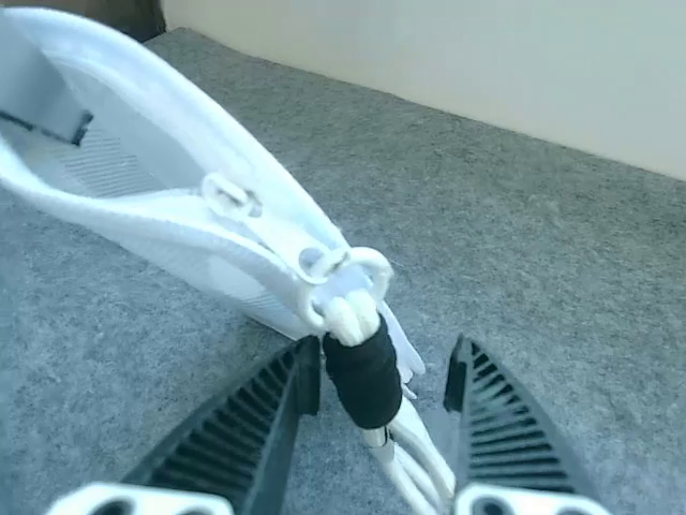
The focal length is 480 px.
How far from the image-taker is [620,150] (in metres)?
0.443

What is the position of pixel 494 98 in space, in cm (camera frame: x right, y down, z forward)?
(13.8, -16.0, 48.4)

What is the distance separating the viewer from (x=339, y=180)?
0.408 meters

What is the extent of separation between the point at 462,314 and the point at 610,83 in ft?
0.857

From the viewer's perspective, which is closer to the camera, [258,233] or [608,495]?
[258,233]

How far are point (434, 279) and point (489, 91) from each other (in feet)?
0.824

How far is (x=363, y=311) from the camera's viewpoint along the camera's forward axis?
11.9 cm

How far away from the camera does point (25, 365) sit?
28.1 centimetres

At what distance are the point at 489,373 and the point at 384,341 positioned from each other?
27mm

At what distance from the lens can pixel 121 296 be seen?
0.316 metres

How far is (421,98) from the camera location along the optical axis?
53.1cm

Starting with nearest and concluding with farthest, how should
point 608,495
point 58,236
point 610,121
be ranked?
point 608,495
point 58,236
point 610,121

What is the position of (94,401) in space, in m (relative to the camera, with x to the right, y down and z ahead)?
(-0.142, 0.078, 0.263)

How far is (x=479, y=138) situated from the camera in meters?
0.458

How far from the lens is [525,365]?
279mm

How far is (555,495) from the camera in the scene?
7.6 cm

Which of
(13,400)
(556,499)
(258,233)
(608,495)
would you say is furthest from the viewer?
(13,400)

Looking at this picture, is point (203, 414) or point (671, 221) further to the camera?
point (671, 221)

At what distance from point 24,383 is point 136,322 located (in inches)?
2.59

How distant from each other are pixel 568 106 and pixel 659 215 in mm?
133

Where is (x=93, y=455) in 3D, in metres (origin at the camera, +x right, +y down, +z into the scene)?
(-0.131, 0.099, 0.243)

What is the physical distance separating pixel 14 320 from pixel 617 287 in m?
0.388

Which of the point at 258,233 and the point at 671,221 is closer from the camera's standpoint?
the point at 258,233
